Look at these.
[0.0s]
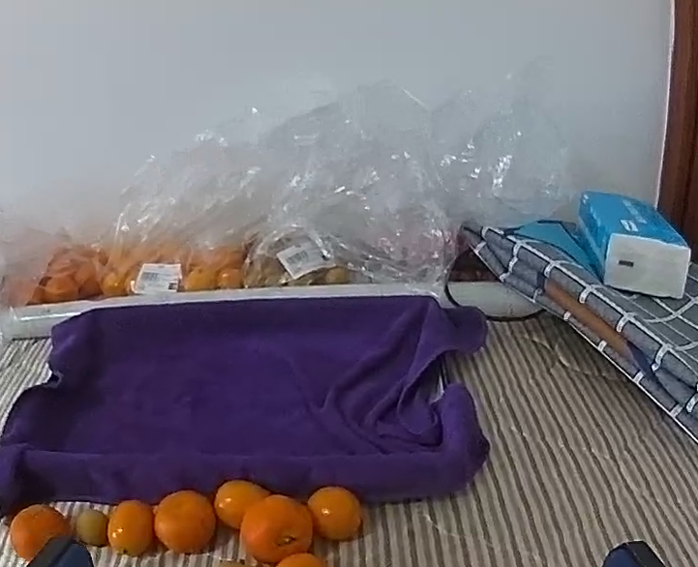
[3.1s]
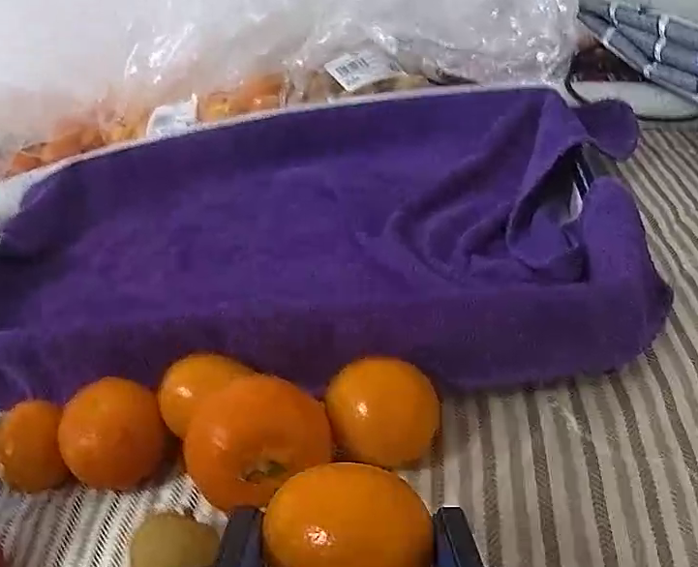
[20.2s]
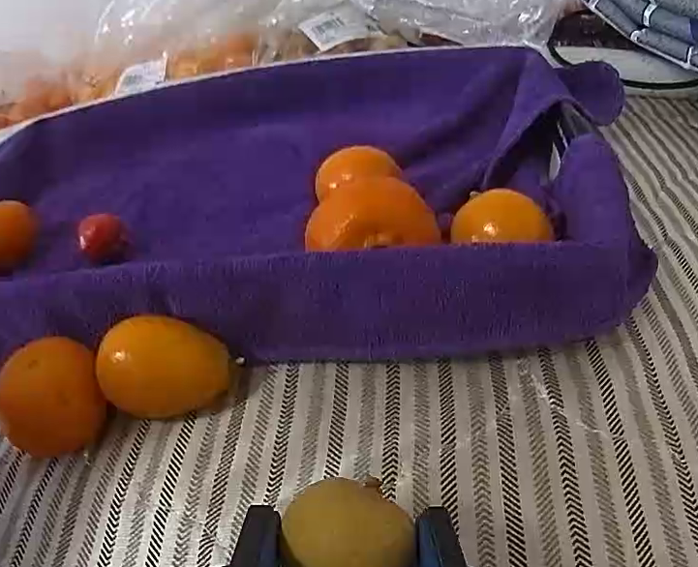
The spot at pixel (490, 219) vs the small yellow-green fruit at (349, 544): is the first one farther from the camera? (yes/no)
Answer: Yes.
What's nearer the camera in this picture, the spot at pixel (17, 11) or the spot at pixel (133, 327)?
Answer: spot at pixel (133, 327)
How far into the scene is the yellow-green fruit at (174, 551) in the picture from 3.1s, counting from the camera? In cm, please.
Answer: 14.5
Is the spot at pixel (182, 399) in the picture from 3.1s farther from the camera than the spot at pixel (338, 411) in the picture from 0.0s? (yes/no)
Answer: No.
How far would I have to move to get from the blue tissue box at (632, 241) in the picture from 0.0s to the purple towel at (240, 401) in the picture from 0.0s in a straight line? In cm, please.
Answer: 38.2
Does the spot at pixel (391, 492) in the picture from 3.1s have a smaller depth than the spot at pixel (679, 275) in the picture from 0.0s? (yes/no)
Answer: Yes.
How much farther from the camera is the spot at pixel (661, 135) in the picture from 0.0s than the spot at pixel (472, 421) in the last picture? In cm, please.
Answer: 53.5
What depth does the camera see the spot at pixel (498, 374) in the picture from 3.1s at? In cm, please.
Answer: 18.4
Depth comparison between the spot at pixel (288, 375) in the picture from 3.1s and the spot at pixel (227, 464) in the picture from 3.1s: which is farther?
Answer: spot at pixel (288, 375) in the picture from 3.1s
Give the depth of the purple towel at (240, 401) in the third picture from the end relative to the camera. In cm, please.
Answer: 46.6
